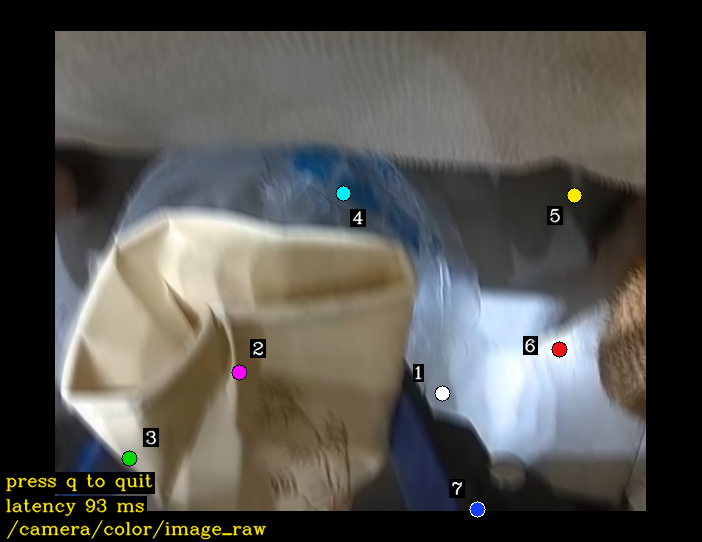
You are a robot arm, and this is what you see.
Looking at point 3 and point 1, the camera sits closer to point 3.
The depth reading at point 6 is four hundred fifty-two millimetres.
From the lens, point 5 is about four hundred twenty-nine millimetres away.
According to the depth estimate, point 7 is seventy-three millimetres from the camera.
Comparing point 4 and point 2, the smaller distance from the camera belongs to point 2.
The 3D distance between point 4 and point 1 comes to two hundred thirteen millimetres.
